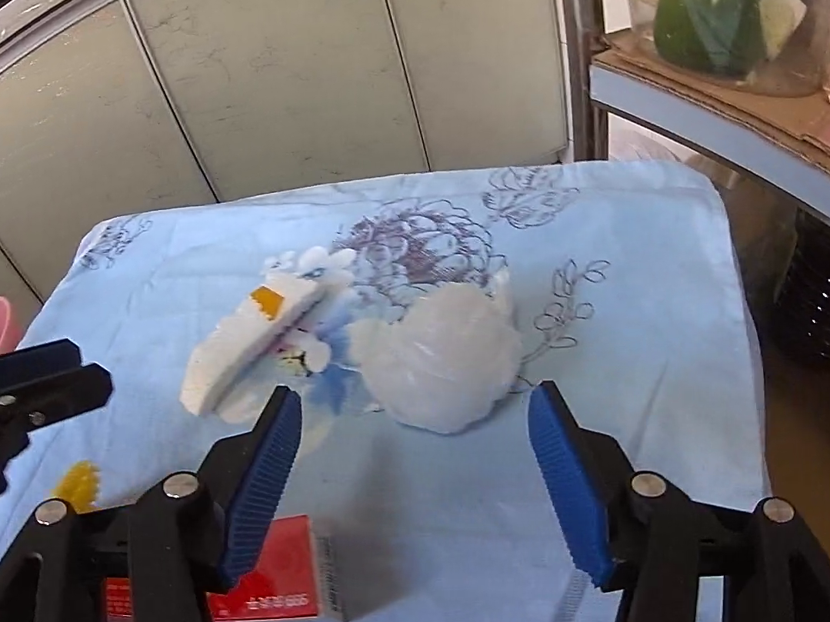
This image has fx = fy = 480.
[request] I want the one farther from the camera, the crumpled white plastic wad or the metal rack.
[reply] metal rack
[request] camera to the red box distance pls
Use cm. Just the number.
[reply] 13.3
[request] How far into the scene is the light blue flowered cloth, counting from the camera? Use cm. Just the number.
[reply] 20.7
